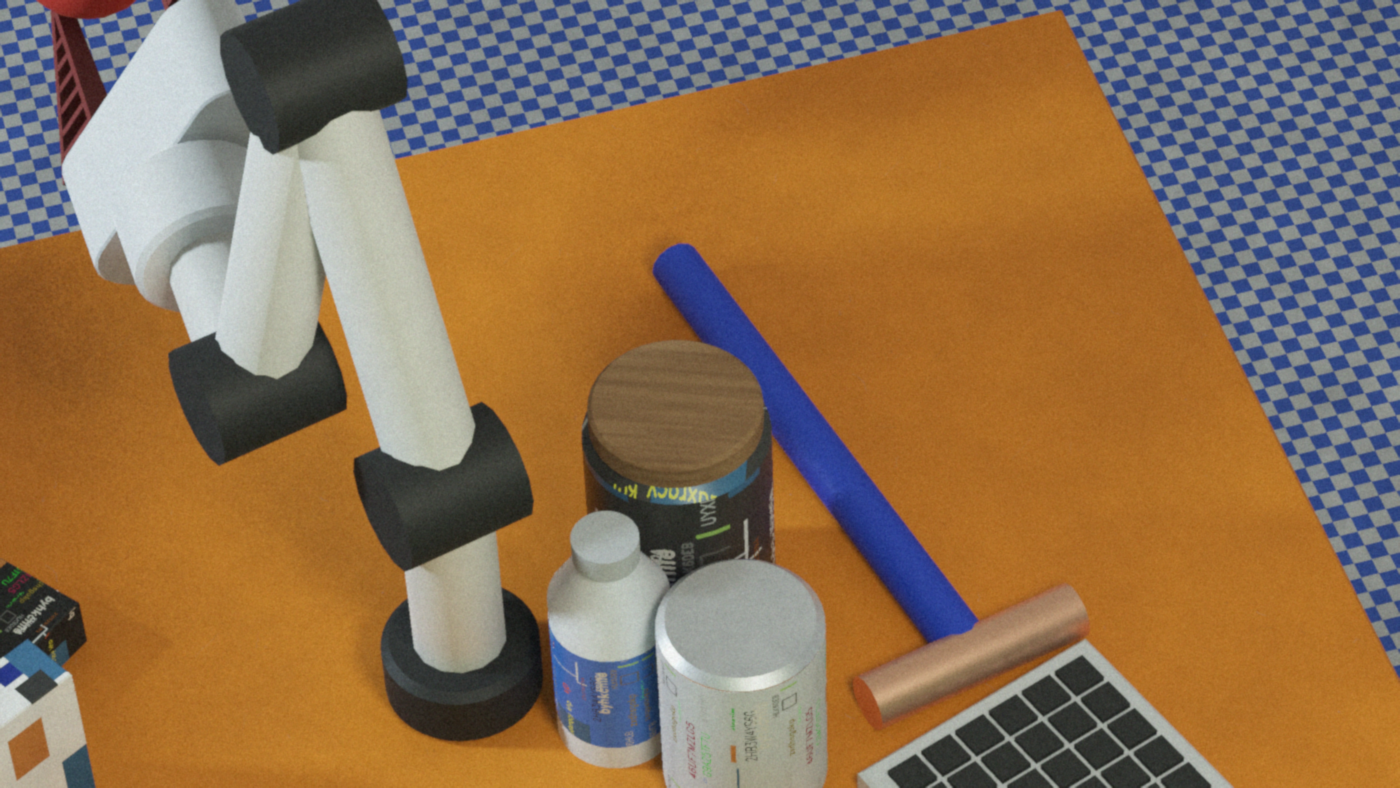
Please tell me the depth of the hammer @ (x=875, y=527) as seen from the camera. Reply in plain English.

From where the picture was taken, the hammer @ (x=875, y=527) is about 2.11 meters away.

Can you tell how far the can @ (x=742, y=679) is from the camera? Reply in plain English.

The estimated depth of the can @ (x=742, y=679) from the camera is 1.94 meters.

Estimate the camera's range to point (x=237, y=28). Reply in plain English.

Measured from the camera, point (x=237, y=28) is 1.88 meters away.

How far apart, point to point, are the jar @ (x=682, y=454) and the bottle @ (x=607, y=643)? Reply in plain English.

The direct distance between the jar @ (x=682, y=454) and the bottle @ (x=607, y=643) works out to 0.09 meters.

Taking depth into account, what's the distance between the hammer @ (x=875, y=527) and the can @ (x=742, y=679)? Reply in plain English.

The estimated distance from the can @ (x=742, y=679) to the hammer @ (x=875, y=527) is 0.19 meters.

I want to know how far point (x=184, y=267) is from point (x=1336, y=526). Reply in plain English.

Taking depth into account, point (x=184, y=267) and point (x=1336, y=526) are 1.29 meters apart.

